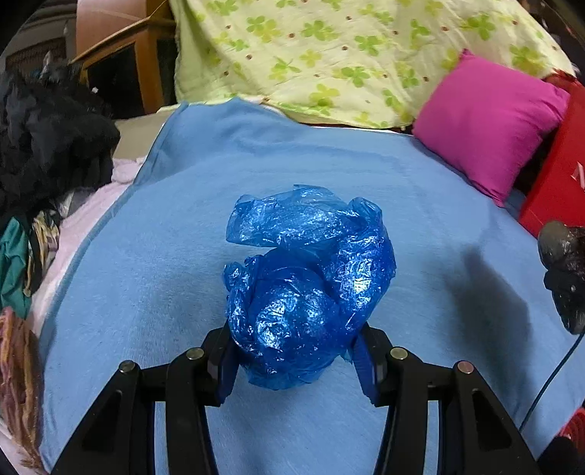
Q: How far into the scene is the crumpled blue plastic bag located at (305, 284), counting from the camera?
A: 8.8 cm
Q: distance camera the surface at (219, 254)
A: 24.9 cm
Q: How much distance separates the camera from the green-flowered quilt located at (332, 50)?
A: 64.4 cm
